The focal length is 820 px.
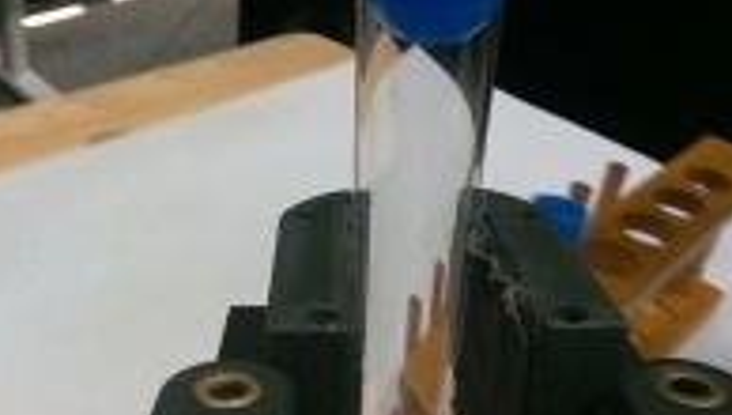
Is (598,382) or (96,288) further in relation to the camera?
(96,288)

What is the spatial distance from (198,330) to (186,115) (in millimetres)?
201

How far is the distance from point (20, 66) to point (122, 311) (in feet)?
5.366

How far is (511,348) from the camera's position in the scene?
79 millimetres

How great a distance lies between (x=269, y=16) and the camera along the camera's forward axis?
1.621 m

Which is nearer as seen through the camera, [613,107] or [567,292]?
[567,292]

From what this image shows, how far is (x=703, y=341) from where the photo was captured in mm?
396

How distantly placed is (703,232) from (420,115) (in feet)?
0.898

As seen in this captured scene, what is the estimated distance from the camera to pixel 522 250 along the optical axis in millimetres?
87

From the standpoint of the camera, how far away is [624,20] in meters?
1.062

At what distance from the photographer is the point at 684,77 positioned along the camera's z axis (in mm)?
1019

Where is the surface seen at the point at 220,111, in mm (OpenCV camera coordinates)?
(-94, -62, 527)

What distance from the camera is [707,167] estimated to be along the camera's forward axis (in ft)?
1.184

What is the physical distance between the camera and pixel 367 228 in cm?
7.8

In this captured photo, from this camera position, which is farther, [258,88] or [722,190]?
[258,88]

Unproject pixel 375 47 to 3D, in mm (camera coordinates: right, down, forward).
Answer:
(1, -14, 71)

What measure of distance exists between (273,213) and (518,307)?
1.192 feet
